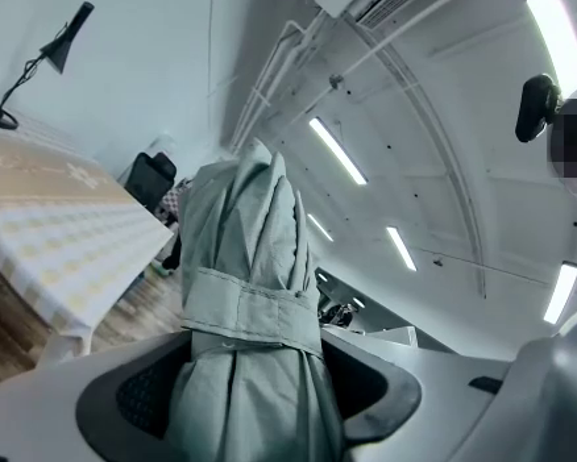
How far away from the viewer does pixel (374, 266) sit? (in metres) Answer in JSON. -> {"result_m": 5.238}
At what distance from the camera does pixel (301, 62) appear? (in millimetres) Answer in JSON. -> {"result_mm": 2190}
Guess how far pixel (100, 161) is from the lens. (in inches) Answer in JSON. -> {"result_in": 51.8}
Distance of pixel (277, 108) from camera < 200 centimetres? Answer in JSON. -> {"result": false}
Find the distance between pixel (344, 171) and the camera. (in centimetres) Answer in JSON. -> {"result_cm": 436.3}
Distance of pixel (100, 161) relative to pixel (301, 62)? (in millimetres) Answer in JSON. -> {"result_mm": 2650}
